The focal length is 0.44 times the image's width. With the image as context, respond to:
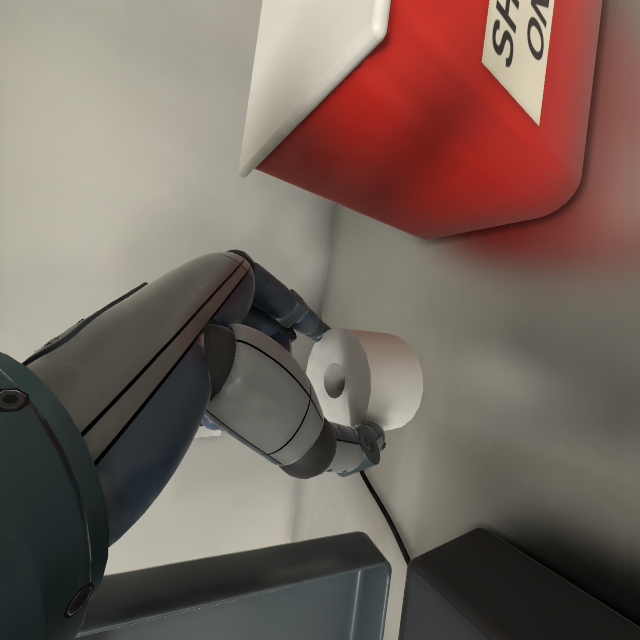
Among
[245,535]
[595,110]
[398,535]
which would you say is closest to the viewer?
[595,110]

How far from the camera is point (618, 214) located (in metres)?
0.161

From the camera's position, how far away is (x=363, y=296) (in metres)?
0.325

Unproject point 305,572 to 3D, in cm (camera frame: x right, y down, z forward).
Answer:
(-0.7, 11.9, 14.1)

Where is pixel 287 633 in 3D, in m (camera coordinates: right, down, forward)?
(-0.017, 0.167, 0.160)

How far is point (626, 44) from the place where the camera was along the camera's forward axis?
16.7cm

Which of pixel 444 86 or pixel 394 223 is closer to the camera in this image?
pixel 444 86

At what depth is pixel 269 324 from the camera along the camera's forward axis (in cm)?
15.6

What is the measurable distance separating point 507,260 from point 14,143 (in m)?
0.375

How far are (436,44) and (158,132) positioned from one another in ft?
0.900

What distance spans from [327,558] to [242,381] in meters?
0.129

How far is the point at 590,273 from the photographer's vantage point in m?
0.168

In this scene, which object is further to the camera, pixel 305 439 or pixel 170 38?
pixel 170 38

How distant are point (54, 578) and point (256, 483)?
1.169 feet

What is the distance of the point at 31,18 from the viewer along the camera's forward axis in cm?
23.0

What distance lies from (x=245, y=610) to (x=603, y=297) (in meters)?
0.248

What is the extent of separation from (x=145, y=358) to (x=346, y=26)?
0.116 meters

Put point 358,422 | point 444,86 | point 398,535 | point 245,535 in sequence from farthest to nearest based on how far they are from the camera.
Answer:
point 245,535 → point 398,535 → point 358,422 → point 444,86

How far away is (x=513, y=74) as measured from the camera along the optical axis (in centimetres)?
12.4

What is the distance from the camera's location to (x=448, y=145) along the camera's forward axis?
0.429ft

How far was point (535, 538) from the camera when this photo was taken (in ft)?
0.570

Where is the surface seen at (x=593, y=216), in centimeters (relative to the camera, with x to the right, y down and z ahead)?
(15.5, -5.9, 17.0)
